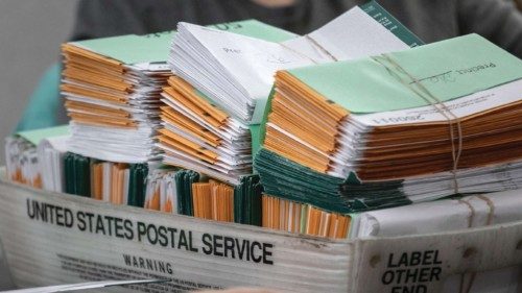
<question>How far away does the stacked paper bundle at (209, 122) sit from the point where this was shot, in m? Format: JSON</question>
<answer>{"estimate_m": 1.61}</answer>
<question>What distance is the sorted mail pile at (115, 95) from the camera at, in m? Format: JSON</question>
<answer>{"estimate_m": 1.69}</answer>
<question>Estimate the distance from the camera to the point at (422, 22). (in m) Format: JSON</question>
<answer>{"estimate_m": 2.16}</answer>
<question>Can you tell how far the point at (261, 130) is from the camera, in m? Format: JSON</question>
<answer>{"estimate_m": 1.56}</answer>
<question>What's the range from the camera to the point at (389, 105), in m? Format: JSON</question>
<answer>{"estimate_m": 1.51}</answer>
<question>How far off is the sorted mail pile at (115, 95) from the stacked paper bundle at (209, 122), in m? Format: JSON</question>
<answer>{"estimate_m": 0.13}</answer>
<question>what is distance of the point at (458, 165) to the camera
(in m) Format: JSON</question>
<answer>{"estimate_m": 1.54}</answer>
